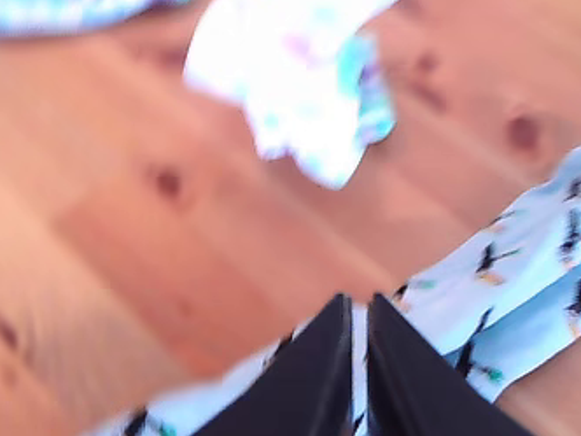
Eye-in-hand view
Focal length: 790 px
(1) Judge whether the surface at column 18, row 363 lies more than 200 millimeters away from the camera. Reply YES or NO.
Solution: YES
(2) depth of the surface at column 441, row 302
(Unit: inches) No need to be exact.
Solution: The surface at column 441, row 302 sits about 13 inches away.
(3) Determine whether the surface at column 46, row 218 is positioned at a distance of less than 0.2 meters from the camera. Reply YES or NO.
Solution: NO
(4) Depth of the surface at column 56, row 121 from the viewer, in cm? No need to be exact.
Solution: 41 centimeters or so.
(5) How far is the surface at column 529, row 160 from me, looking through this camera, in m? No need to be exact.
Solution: I'd say 0.40 meters.
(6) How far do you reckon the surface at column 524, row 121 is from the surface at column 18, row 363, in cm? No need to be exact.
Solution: approx 27 centimeters
